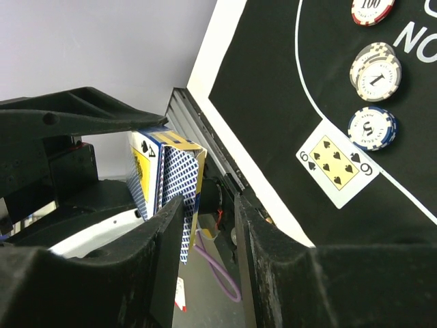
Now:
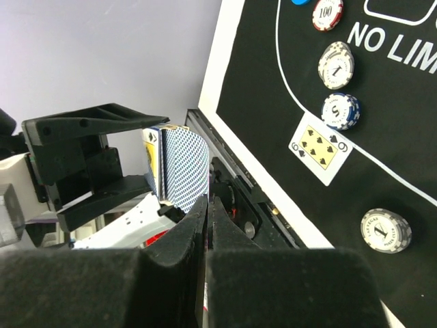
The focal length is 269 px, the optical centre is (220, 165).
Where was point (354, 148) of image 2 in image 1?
[380, 173]
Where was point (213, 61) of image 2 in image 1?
[211, 37]
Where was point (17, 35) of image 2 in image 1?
out of view
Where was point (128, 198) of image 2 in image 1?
[106, 217]
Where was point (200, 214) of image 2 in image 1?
on the gripper
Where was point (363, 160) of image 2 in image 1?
[391, 189]
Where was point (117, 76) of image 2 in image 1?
[93, 40]
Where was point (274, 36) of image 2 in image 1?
[295, 21]
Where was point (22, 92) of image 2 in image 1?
out of view
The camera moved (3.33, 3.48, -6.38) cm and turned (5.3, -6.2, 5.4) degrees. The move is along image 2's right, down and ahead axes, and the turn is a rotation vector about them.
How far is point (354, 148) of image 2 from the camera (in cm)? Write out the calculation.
Match in image 1: (380, 173)
Lens distortion: small
Corrected for the turn = (380, 173) rotated by (-5.3, 6.2, -5.4) degrees = (424, 182)
Shift in x = 424 - 354 = 70 px
Pixels from centre = 424 - 220 = 204 px
Depth = (focal length * move right - pixels from centre * move ahead) / shift = (269 * 3.33 - 204 * (-6.38)) / 70 = (895.77 - (-1301.52)) / 70 = 2197.29 / 70 = 31.4 cm
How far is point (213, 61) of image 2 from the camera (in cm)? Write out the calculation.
Match in image 1: (211, 37)
Lens distortion: small
Corrected for the turn = (211, 37) rotated by (-5.3, 6.2, -5.4) degrees = (229, 66)
Shift in x = 229 - 213 = 16 px
Pixels from centre = 229 - 220 = 9 px
Depth = (focal length * move right - pixels from centre * move ahead) / shift = (269 * 3.33 - 9 * (-6.38)) / 16 = (895.77 - (-57.42)) / 16 = 953.19 / 16 = 59.6 cm
